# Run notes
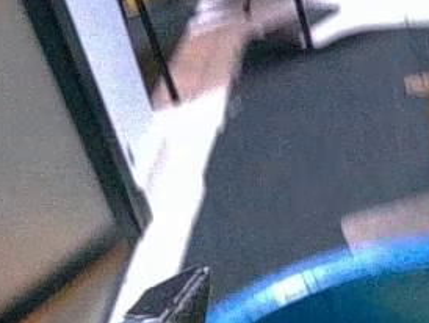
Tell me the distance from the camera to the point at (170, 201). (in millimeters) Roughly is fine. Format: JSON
{"result_mm": 1224}
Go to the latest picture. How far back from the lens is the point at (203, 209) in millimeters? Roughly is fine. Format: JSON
{"result_mm": 1175}
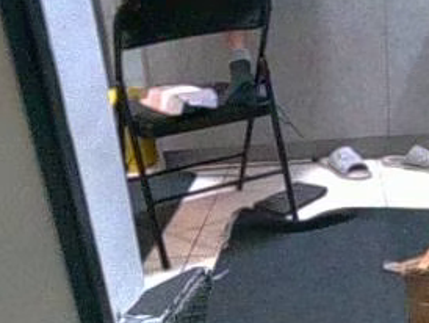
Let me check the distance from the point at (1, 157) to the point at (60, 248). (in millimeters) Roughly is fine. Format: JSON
{"result_mm": 176}
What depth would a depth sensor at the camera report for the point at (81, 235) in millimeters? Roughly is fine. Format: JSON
{"result_mm": 1071}
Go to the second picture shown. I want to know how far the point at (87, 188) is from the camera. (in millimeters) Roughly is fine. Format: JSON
{"result_mm": 1111}
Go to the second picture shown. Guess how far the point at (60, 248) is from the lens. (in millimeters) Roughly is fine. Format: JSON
{"result_mm": 1057}
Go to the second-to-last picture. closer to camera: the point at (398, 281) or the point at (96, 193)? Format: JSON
{"result": "point at (398, 281)"}
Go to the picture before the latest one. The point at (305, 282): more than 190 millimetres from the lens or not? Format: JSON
{"result": true}
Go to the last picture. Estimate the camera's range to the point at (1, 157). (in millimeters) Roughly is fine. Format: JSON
{"result_mm": 977}
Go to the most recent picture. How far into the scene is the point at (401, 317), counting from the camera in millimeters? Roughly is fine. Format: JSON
{"result_mm": 1250}
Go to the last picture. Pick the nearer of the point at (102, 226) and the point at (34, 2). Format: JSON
{"result": "point at (34, 2)"}
